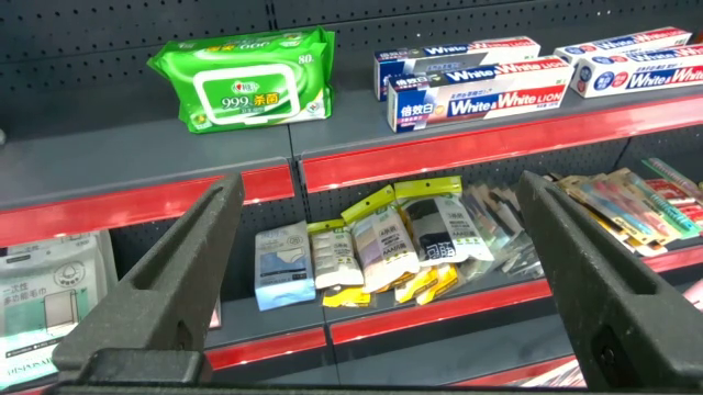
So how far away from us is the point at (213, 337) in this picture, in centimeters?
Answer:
roughly 71 cm
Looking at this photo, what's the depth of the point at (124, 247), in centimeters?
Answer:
roughly 81 cm
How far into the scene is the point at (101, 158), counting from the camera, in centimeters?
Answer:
roughly 45 cm
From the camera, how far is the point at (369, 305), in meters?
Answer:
roughly 0.73 m
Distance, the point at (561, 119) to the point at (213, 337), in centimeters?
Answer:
roughly 69 cm
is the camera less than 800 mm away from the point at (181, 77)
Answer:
yes
